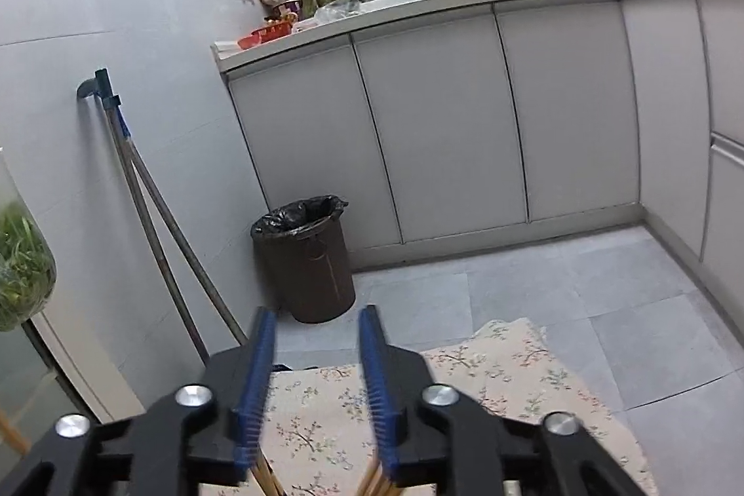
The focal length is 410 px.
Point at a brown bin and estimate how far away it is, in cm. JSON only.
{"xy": [305, 259], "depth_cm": 106.1}
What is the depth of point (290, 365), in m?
1.008
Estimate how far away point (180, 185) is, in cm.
90.5
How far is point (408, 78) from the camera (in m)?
1.041
